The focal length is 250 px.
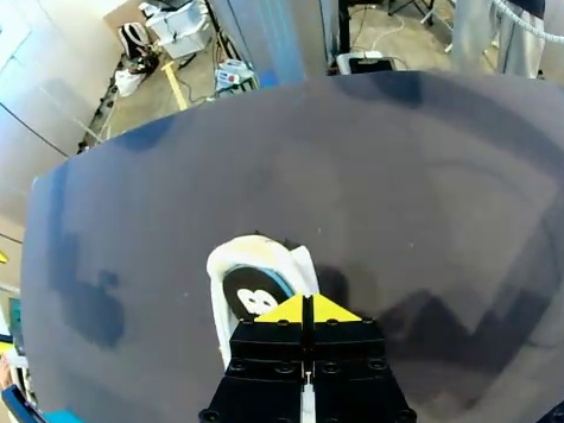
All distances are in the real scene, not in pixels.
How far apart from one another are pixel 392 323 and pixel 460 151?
24.4 centimetres

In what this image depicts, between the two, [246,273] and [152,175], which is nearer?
[246,273]

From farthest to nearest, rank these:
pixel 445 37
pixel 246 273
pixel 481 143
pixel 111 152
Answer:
pixel 445 37
pixel 111 152
pixel 481 143
pixel 246 273

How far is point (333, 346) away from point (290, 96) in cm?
36.6

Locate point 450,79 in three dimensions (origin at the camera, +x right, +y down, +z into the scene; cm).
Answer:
(28.2, -22.5, 31.2)

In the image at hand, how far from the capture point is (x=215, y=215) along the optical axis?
32.6 centimetres

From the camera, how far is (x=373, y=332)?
0.261ft

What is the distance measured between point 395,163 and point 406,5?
2215 millimetres

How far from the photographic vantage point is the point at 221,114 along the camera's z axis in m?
0.384

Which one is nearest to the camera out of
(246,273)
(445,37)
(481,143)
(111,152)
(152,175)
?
(246,273)

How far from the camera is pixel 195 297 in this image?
0.973 feet

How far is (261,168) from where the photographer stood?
0.332m

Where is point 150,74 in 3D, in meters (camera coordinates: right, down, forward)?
(-1.278, -1.245, 1.865)

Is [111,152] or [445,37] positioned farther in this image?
[445,37]

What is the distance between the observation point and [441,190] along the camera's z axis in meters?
0.266

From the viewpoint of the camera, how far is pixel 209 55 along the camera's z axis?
1.730 meters

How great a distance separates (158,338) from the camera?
0.289 m

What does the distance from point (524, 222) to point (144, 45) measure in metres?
2.956

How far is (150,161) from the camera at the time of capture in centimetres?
39.2

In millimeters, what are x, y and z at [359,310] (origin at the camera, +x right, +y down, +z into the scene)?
(81, 109, 249)

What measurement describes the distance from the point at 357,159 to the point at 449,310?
21.9 centimetres

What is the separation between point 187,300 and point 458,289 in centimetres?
33.3

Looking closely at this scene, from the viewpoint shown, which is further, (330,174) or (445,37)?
(445,37)
